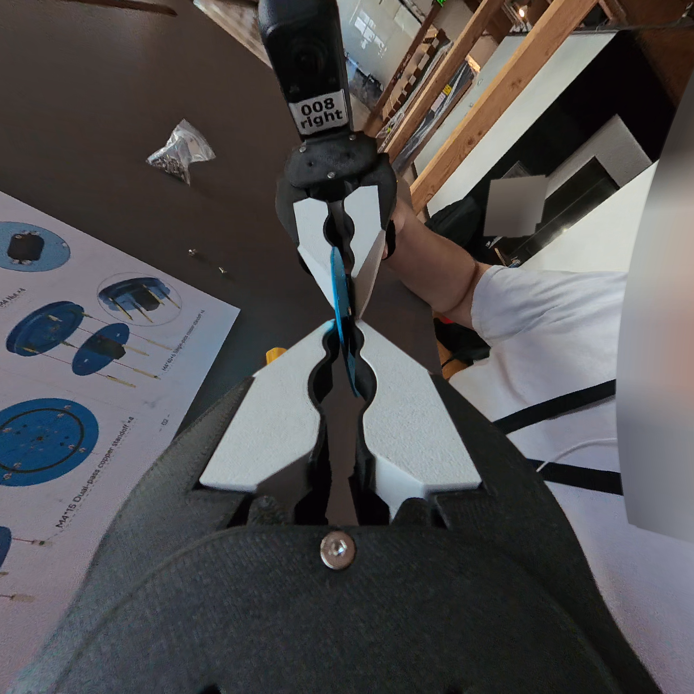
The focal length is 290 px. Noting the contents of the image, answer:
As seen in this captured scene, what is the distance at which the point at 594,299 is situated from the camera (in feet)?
1.000

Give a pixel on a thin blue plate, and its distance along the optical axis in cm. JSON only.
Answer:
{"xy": [342, 300], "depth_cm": 13.6}

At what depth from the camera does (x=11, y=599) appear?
0.103 metres

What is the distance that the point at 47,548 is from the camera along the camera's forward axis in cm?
11.5

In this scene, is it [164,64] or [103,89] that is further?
[164,64]

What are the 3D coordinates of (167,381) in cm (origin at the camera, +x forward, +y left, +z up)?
(17.6, 10.8, -2.1)

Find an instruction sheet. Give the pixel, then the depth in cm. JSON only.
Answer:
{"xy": [112, 375], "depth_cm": 16.1}

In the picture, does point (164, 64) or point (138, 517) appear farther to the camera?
point (164, 64)

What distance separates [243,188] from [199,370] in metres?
0.255

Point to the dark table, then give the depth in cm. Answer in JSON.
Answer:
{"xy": [112, 112], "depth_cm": 28.5}

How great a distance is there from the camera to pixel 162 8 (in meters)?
0.516

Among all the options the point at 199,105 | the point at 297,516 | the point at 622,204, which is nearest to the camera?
the point at 297,516

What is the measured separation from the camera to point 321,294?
31.4cm

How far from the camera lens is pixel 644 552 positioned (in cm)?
18.1

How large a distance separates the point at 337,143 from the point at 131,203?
0.172 metres

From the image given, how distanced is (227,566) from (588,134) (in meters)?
6.103

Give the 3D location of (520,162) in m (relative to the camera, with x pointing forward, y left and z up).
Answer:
(4.394, -2.621, 2.785)

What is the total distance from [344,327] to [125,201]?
23.0 centimetres

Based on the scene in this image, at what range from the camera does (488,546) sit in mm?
51

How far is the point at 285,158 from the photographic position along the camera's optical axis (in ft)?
1.506
